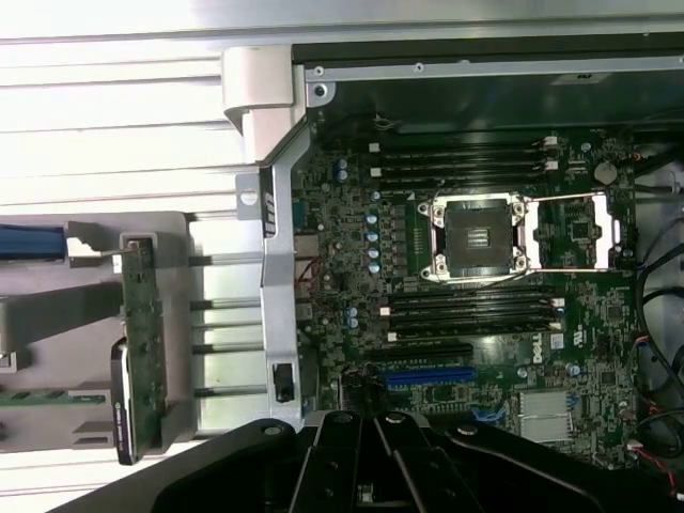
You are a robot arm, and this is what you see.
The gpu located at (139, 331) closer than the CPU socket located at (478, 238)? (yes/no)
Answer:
yes
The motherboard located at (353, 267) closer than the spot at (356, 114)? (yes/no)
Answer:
no
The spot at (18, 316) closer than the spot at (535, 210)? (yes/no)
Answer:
yes
